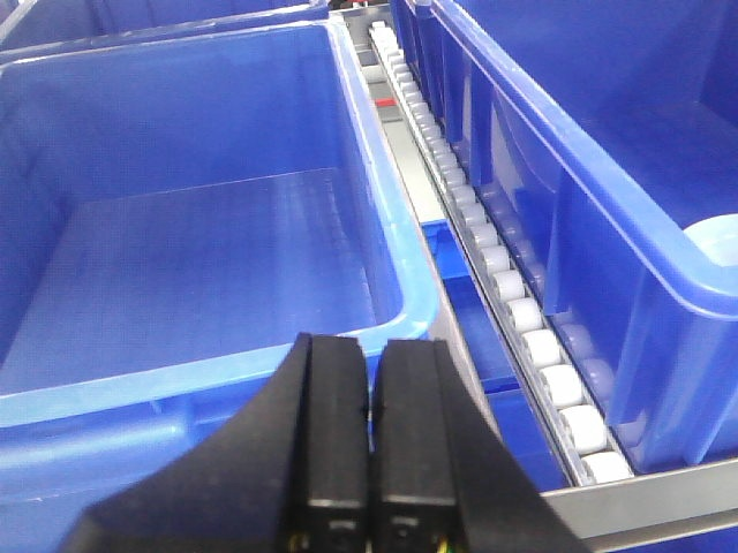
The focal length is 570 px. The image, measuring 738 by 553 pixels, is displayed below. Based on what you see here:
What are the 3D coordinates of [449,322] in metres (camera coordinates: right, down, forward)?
(0.070, 0.053, 0.427)

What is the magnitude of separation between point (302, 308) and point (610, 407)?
0.795 ft

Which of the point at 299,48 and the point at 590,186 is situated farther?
the point at 299,48

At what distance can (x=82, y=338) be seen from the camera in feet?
1.557

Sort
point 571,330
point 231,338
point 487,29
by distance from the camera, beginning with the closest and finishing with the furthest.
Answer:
point 571,330 < point 231,338 < point 487,29

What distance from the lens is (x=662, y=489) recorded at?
333 mm

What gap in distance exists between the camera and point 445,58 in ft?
1.904

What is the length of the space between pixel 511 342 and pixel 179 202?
0.369 meters

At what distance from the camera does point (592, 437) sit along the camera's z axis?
371 mm

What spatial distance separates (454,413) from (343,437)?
0.065ft

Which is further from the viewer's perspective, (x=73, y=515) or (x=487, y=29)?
(x=487, y=29)

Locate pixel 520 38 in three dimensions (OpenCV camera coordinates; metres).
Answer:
(0.180, -0.232, 0.623)

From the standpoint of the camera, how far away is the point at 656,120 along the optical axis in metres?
0.660

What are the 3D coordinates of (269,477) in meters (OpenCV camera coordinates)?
(-0.011, 0.029, 0.073)

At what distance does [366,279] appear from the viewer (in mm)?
497

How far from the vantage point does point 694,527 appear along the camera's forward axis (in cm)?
37.8

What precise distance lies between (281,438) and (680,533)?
408mm

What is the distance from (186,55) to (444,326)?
0.354 meters

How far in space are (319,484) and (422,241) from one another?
20.3cm

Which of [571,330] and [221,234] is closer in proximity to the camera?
[571,330]

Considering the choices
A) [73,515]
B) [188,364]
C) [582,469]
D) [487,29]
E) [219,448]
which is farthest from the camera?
[487,29]

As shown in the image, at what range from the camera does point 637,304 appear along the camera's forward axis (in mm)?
292

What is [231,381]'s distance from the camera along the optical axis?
21.7 cm
